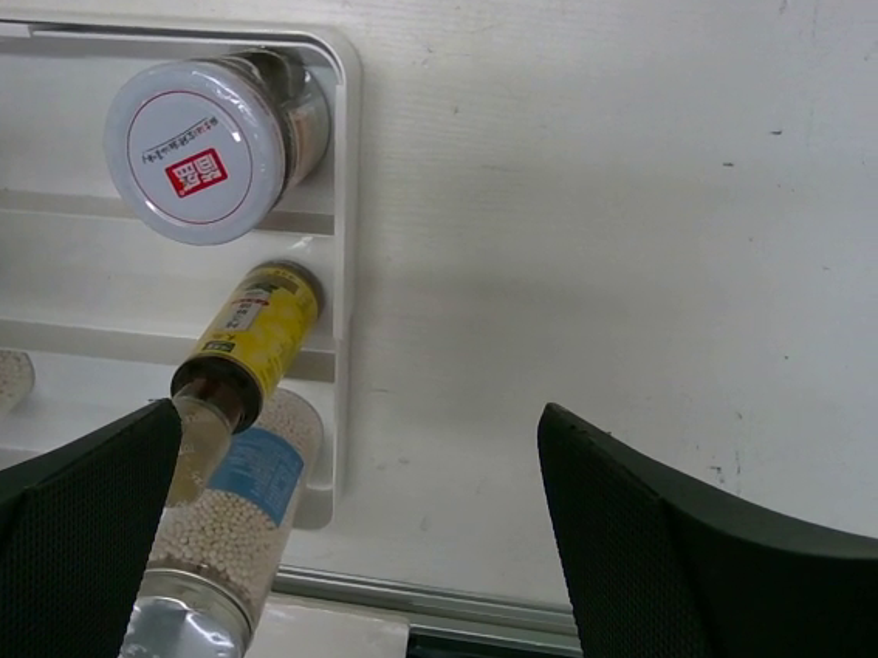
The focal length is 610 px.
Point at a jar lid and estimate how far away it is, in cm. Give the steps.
Location: (194, 147)
Edge pixels: (174, 63), (219, 242)
Size in pixels = sqrt((219 - 174)**2 + (242 - 63)**2) = 185 px
True size ~ 5.9 cm
Depth = focal length * true size / size in pixels = 610 * 5.9 / 185 = 19.5 cm
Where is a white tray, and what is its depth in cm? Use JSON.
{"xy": [109, 302], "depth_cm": 34.6}
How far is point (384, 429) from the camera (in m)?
0.369
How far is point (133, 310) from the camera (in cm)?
34.6
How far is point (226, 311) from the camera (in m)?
0.271
